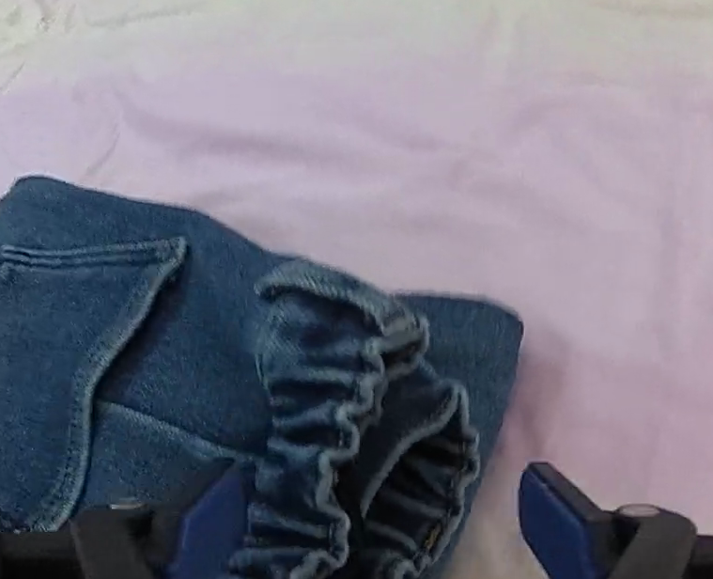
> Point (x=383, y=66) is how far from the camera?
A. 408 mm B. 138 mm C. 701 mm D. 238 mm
A
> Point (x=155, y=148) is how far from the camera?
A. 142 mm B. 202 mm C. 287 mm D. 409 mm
D
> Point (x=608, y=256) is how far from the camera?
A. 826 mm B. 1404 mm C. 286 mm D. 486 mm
C
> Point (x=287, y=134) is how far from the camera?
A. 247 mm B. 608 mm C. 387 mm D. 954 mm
C
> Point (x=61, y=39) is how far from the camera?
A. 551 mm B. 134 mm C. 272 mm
A
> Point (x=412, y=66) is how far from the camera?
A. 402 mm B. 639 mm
A
